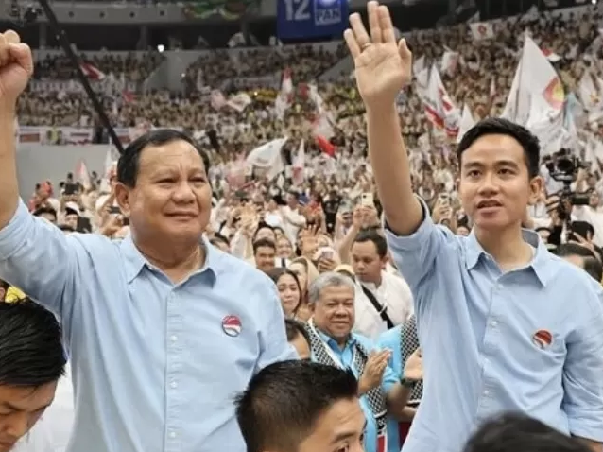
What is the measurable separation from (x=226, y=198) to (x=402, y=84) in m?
12.9

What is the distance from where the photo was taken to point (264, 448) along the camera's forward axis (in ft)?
6.27

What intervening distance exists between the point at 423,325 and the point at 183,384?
701mm

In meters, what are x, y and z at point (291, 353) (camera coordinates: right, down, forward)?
(-0.02, 0.30, 2.33)

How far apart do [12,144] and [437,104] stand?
13888 mm

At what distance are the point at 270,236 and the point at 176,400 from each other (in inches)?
181

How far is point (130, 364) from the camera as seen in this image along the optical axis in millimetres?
2117

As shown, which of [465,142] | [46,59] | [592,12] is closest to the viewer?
[465,142]

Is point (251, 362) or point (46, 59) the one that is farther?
point (46, 59)

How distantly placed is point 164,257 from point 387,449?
205cm

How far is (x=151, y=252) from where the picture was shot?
7.41 feet

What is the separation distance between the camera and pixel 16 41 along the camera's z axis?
2.01 meters

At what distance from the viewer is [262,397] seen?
1943 millimetres

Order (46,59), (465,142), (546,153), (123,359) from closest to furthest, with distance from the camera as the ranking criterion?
(123,359)
(465,142)
(546,153)
(46,59)

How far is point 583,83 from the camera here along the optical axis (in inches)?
604

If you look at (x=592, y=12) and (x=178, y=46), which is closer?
(x=592, y=12)

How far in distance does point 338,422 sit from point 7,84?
3.16ft

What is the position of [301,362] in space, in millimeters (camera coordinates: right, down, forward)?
(1, 282, 2007)

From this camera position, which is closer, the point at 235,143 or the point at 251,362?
the point at 251,362

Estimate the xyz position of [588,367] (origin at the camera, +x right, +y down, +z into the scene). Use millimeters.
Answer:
(728, 359, 2484)

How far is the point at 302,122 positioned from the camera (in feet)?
86.0

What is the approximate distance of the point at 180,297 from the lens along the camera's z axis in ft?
7.25

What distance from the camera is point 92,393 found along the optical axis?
6.95 feet
